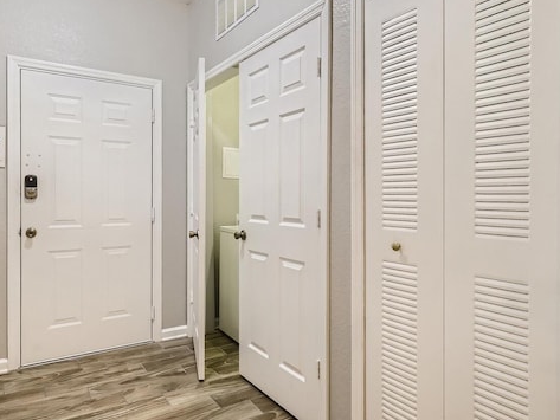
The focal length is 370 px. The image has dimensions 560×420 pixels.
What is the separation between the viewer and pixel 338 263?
1.76 metres

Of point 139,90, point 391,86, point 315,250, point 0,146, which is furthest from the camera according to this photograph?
point 139,90

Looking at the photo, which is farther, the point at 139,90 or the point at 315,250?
the point at 139,90

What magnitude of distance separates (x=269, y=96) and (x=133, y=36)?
1.53m

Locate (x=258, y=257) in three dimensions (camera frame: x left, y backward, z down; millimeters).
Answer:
(136, -2275, 285)

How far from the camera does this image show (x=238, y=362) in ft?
8.86

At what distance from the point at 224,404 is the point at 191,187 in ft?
5.47

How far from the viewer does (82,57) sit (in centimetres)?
264

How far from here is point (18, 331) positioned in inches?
96.1

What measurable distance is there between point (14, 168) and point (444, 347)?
8.86 feet

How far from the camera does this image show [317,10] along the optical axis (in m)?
1.77

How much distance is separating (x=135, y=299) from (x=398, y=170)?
7.70ft

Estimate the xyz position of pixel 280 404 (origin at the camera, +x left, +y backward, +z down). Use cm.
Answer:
(1, -214, 108)

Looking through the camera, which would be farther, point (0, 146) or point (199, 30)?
point (199, 30)

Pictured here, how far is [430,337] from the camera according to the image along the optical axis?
4.61 ft

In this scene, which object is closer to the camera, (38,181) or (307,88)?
(307,88)

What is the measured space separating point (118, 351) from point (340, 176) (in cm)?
224

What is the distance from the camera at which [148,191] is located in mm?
2968

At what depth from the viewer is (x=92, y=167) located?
8.86 feet

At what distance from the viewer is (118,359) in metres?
2.68

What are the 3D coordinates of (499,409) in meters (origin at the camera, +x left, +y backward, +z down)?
(-0.65, -1.22, 0.60)

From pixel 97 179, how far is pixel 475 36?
252 centimetres

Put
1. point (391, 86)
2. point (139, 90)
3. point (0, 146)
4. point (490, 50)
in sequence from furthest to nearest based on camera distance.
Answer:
point (139, 90)
point (0, 146)
point (391, 86)
point (490, 50)
